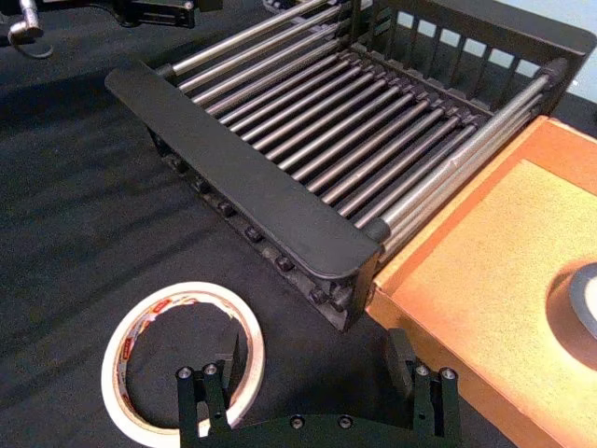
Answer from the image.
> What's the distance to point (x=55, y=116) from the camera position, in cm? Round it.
Approx. 36 cm
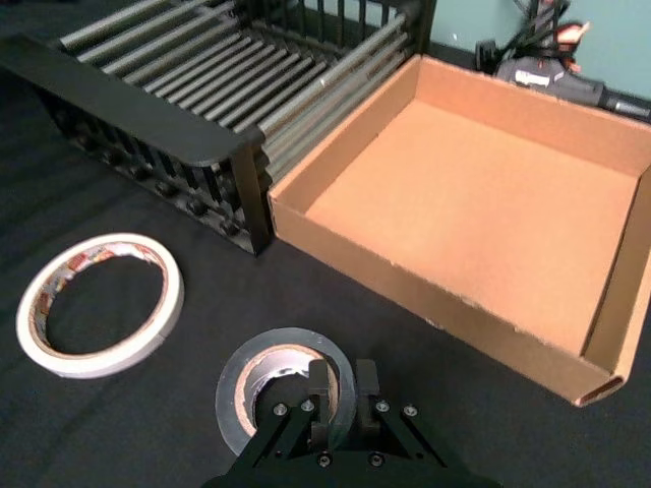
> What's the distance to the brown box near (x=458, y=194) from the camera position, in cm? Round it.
Approx. 29 cm
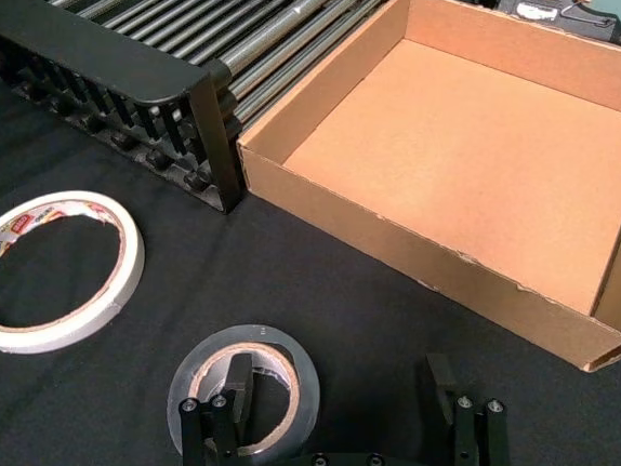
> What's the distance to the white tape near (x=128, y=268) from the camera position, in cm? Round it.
Approx. 22 cm
